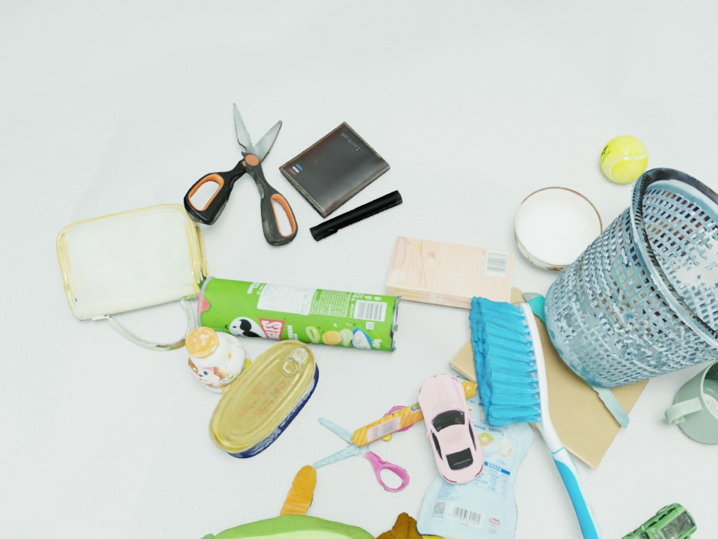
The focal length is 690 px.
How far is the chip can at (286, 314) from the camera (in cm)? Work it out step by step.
Edges: (197, 303), (396, 325)
True span across the line of sight ≈ 24.4 cm
Apparent span = √((396 - 197)² + (325 - 303)²) = 200 px
Distance = focal length · true span / apparent span = 690 · 24.4 / 200 = 84.2 cm
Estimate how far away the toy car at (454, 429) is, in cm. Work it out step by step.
Edges: (435, 375), (466, 482)
True span across the line of sight ≈ 12.4 cm
Apparent span = √((466 - 435)² + (482 - 375)²) = 111 px
Distance = focal length · true span / apparent span = 690 · 12.4 / 111 = 77.1 cm
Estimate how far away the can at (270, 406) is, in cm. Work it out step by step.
Edges: (309, 347), (220, 449)
True span across the line of sight ≈ 15.8 cm
Apparent span = √((309 - 220)² + (449 - 347)²) = 135 px
Distance = focal length · true span / apparent span = 690 · 15.8 / 135 = 80.8 cm
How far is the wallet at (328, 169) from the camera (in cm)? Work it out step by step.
Edges: (301, 194), (368, 143)
True span across the line of sight ≈ 11.7 cm
Apparent span = √((368 - 301)² + (194 - 143)²) = 84 px
Distance = focal length · true span / apparent span = 690 · 11.7 / 84 = 96.1 cm
